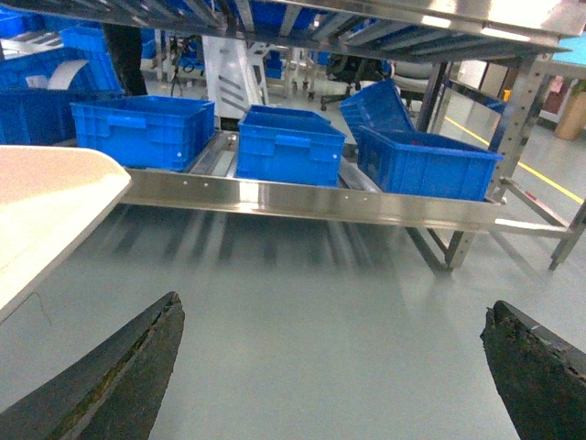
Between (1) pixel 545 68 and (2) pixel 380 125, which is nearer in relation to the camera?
(1) pixel 545 68

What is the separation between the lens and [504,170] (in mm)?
1305

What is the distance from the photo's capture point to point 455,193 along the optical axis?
43.41 inches

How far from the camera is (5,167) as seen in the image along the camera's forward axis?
0.930ft

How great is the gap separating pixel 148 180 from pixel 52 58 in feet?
2.776

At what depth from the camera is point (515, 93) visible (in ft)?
3.551

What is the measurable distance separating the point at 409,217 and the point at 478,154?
0.263m

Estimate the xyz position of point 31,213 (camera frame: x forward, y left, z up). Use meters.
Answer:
(0.278, 0.205, 0.011)

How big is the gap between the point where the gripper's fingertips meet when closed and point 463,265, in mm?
1498

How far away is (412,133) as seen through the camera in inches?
59.27

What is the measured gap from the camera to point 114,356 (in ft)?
0.243

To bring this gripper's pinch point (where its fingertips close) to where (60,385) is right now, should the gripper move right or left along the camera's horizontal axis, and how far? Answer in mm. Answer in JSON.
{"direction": "left", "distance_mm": 53}

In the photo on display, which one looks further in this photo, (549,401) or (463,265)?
(463,265)

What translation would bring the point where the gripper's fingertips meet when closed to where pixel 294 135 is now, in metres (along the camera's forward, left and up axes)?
(0.933, 0.024, 0.282)

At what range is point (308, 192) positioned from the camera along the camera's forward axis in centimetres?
104.6

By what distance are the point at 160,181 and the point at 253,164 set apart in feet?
0.842

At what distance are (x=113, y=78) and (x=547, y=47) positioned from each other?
5.423 ft

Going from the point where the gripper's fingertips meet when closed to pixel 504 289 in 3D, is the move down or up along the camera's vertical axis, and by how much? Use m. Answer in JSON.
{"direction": "down", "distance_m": 0.205}

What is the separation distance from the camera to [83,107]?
965 millimetres

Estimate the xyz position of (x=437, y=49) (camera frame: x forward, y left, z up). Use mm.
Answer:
(1409, -532, 689)

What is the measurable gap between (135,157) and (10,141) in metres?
0.347

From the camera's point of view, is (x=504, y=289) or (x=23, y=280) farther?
(x=504, y=289)

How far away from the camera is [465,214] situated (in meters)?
1.083

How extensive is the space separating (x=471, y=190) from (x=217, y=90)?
1.855 metres

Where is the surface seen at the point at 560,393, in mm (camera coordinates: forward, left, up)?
(74, -53, -34)

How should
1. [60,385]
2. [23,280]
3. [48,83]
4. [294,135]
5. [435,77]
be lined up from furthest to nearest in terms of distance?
1. [435,77]
2. [48,83]
3. [294,135]
4. [23,280]
5. [60,385]

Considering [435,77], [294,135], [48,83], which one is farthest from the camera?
[435,77]
